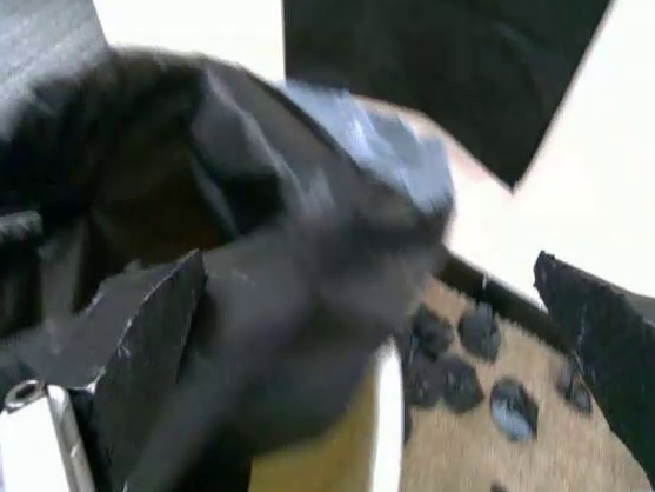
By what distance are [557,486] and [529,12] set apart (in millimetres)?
437

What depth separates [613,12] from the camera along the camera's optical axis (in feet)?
1.090

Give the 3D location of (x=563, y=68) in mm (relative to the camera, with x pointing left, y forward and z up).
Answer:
(-210, 341, 118)

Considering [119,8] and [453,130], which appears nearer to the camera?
[453,130]

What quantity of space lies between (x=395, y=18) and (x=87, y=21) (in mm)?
870

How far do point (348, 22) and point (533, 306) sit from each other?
0.404 m

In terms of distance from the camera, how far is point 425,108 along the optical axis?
45.0 centimetres

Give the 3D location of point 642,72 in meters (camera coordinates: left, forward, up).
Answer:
(-0.285, 0.345, 0.117)

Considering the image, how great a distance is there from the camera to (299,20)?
0.421 m

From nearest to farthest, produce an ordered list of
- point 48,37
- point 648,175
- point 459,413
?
point 648,175
point 459,413
point 48,37

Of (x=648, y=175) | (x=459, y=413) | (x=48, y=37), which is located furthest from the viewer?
(x=48, y=37)

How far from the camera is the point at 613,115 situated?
1.234 ft

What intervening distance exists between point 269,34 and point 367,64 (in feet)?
0.548

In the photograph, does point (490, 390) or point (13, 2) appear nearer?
point (490, 390)

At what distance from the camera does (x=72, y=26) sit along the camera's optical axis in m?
0.912

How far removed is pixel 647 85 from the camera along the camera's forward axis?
0.349 meters

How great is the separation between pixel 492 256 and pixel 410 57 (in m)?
0.259

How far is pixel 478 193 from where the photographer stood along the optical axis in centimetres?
50.9

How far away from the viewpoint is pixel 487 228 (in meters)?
0.532

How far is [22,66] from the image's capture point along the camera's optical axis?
83.0 cm

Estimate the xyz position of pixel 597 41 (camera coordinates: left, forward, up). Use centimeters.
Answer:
(-24.7, 35.0, 14.0)

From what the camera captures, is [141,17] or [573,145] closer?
[573,145]

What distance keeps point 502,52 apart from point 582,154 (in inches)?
5.34
